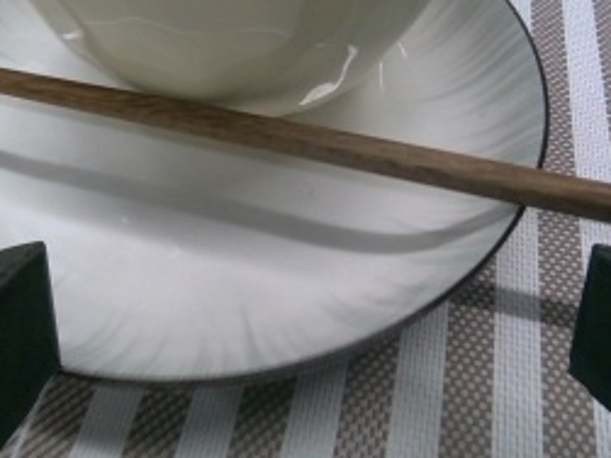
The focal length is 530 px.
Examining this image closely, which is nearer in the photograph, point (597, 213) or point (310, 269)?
point (597, 213)

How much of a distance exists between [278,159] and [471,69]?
62 millimetres

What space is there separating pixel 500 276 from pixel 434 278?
1.52 inches

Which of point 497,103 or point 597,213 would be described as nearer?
point 597,213

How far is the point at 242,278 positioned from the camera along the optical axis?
0.424 feet

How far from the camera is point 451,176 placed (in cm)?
11.2

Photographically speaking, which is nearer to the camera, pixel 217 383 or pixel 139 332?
pixel 217 383

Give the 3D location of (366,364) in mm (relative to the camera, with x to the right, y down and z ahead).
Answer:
(14, 32, 128)

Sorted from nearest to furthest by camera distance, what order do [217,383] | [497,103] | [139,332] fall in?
[217,383], [139,332], [497,103]

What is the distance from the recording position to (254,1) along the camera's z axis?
3.63 inches

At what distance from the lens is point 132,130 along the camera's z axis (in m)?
0.154

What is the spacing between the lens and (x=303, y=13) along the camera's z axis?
98 mm

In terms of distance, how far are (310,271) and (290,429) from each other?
3.7cm

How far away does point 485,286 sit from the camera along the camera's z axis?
0.462 ft

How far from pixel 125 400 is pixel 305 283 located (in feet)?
0.165

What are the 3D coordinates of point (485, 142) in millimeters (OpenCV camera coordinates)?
(47, -23, 144)

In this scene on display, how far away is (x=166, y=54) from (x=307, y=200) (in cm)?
5.4

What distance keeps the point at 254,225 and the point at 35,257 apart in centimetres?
6.9

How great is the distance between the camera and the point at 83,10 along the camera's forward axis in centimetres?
9.9

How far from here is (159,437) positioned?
0.117 meters

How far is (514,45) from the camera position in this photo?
0.486 ft

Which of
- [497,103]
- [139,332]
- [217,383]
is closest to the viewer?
[217,383]

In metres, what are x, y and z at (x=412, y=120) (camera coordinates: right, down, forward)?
(0.031, -0.032, 0.159)
